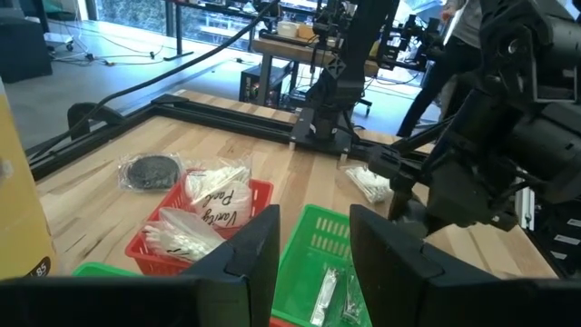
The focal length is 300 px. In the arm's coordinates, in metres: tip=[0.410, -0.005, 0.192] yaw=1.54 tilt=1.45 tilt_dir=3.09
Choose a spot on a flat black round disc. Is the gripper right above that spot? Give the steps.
Flat black round disc: pixel (152, 170)
Spot straight below the gripper: below the picture
Offset right in the picture: about -0.200 m
Offset up in the picture: about 0.309 m
Picture right, in the arm's axes = (cos(yaw), sin(yaw)) = (cos(1.54), sin(1.54)) = (0.031, 1.000)
Picture up, in the arm's axes = (-sin(yaw), cos(yaw)) = (-1.000, 0.031)
Move = offset right * picture right + offset up * picture up = -0.200 * (0.031, 1.000) + 0.309 * (-1.000, 0.031) = (-0.315, -0.190) m
Goal = tip + move = (0.410, -0.005) + (-0.315, -0.190) = (0.095, -0.195) m
Length of the move = sqrt((-0.315)^2 + (-0.190)^2) = 0.368 m
Lined up (within 0.02 m)? 0.368 >= 0.02, so no
